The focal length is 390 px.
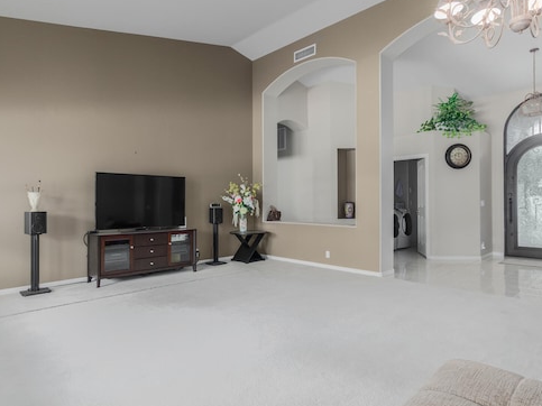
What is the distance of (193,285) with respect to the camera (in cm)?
493

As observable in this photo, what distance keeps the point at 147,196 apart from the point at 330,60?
11.3ft

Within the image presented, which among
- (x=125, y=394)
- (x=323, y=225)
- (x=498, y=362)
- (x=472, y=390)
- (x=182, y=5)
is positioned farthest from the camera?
(x=323, y=225)

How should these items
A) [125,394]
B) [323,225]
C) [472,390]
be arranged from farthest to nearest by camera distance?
[323,225] → [125,394] → [472,390]

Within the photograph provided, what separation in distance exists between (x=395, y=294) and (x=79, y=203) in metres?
4.20

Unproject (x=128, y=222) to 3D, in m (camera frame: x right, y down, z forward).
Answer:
(-2.00, 0.28, 5.36)

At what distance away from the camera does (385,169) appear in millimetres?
5442

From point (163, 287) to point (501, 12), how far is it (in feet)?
14.4

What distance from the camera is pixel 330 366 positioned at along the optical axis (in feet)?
8.42

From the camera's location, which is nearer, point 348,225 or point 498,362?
point 498,362

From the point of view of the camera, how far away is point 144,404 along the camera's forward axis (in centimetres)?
210

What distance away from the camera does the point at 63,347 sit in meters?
2.90

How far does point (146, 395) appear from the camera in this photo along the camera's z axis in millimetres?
2191

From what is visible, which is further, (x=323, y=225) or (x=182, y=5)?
(x=323, y=225)

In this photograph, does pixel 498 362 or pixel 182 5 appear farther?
pixel 182 5

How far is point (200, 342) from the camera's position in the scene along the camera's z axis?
2.97 metres

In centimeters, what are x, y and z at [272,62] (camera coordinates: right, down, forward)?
(1, -247, 679)

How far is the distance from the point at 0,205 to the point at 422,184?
6.91 metres

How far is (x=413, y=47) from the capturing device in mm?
5967

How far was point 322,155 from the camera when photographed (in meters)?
8.08

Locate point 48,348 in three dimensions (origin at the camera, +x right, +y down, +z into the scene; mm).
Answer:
(-1689, 1104, 2877)

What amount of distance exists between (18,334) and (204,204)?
3.63 metres

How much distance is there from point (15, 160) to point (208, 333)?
344 cm
